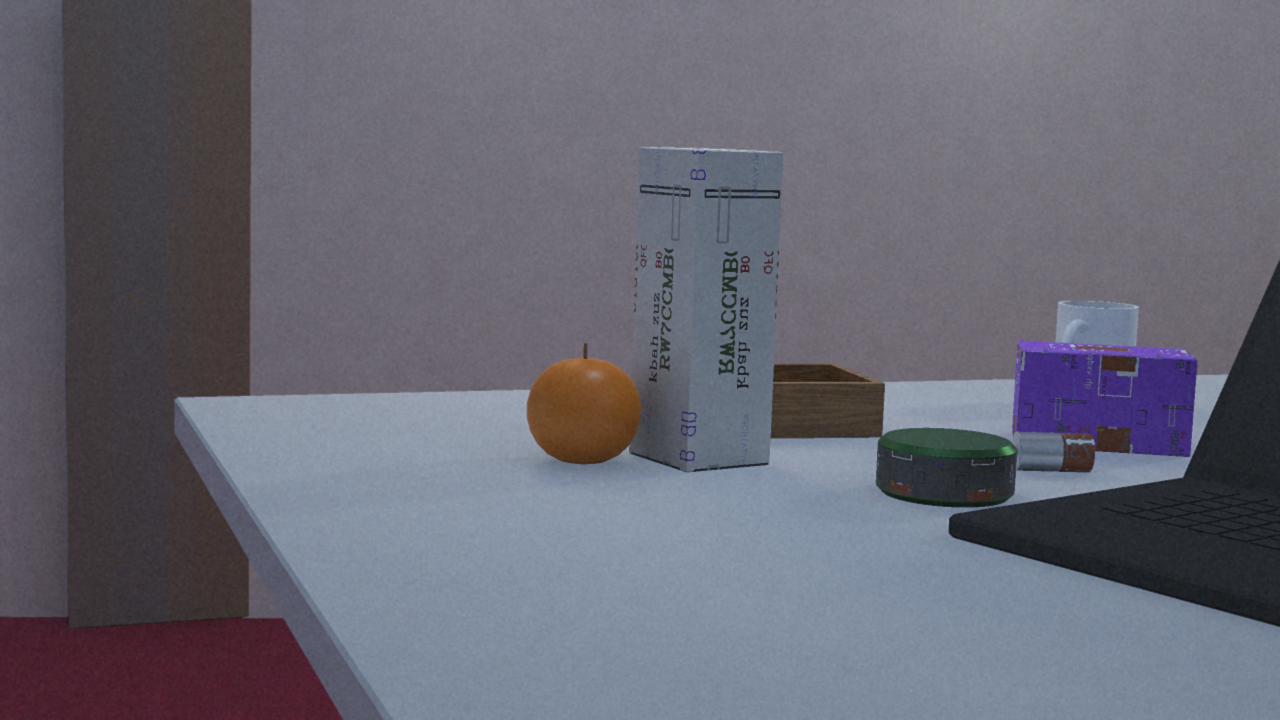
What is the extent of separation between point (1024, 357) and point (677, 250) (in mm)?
292

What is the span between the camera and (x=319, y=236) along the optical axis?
140.49 inches

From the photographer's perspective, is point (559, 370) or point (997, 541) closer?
point (997, 541)

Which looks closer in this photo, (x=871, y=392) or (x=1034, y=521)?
(x=1034, y=521)

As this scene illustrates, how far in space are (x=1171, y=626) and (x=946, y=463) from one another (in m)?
0.250

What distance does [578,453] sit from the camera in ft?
3.611

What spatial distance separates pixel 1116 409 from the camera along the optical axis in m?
1.232

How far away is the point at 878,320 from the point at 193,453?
8.630 feet

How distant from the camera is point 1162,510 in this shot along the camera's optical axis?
982 mm

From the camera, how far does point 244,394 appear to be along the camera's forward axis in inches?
141.49

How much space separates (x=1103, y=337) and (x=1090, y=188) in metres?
2.395

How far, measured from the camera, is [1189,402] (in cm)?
122.3

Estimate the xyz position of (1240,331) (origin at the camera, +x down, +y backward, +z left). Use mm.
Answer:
(-63, -3797, -1322)

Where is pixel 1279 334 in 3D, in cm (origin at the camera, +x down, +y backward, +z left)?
(-1.6, -109.7, -40.7)

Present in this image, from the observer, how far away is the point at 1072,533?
0.920 metres

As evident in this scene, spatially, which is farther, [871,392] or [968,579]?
[871,392]

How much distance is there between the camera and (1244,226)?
3.765 meters

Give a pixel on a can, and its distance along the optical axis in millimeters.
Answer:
(946, 467), 1026 millimeters
